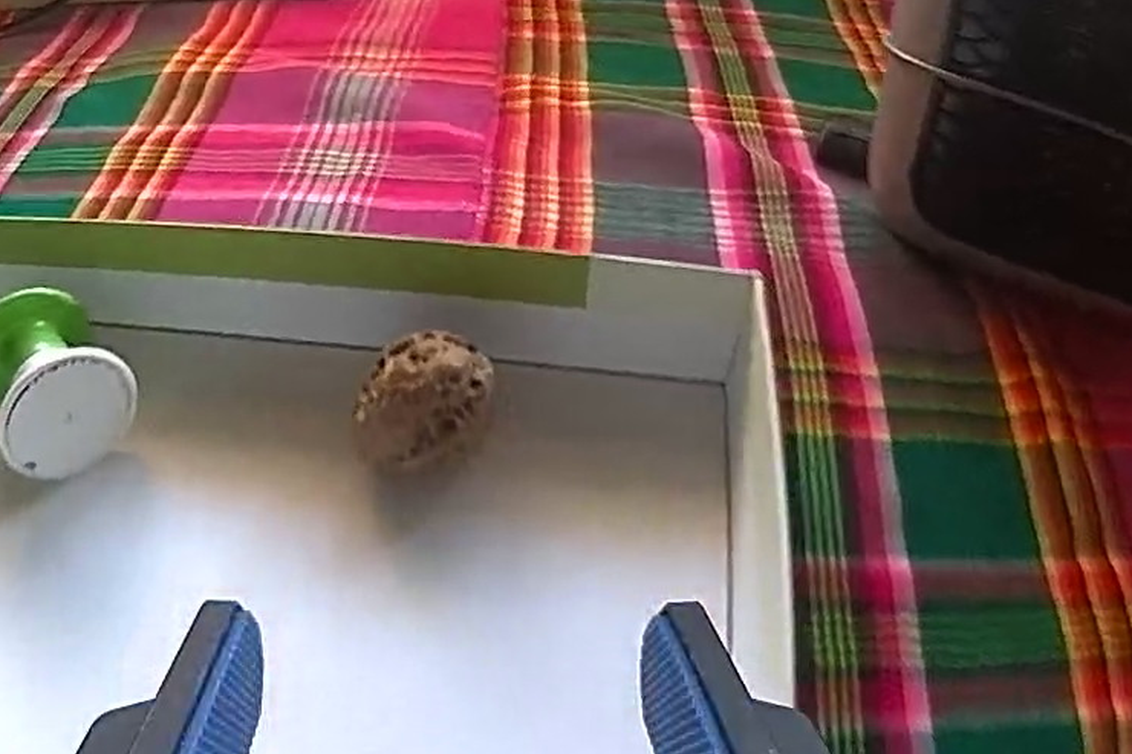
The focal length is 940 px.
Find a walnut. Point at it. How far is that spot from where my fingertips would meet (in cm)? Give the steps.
Where the fingertips would meet: at (449, 648), depth ≈ 12.9 cm
Walnut: at (429, 404), depth ≈ 18.7 cm
Forward = object depth − fingertip depth = 18.7 − 12.9 = 5.8 cm
Right of the fingertips ≈ -0.4 cm
Down from the fingertips ≈ -3.3 cm
Total distance = √(forward² + right² + down²) = √(5.8² + (-0.4)² + (-3.3)²) = 6.7 cm
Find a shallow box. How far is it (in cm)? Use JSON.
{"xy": [764, 465], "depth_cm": 16.9}
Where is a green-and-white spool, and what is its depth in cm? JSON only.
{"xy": [43, 378], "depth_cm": 18.6}
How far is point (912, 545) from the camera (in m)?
0.188
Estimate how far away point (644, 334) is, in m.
0.209
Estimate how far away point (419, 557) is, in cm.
19.0
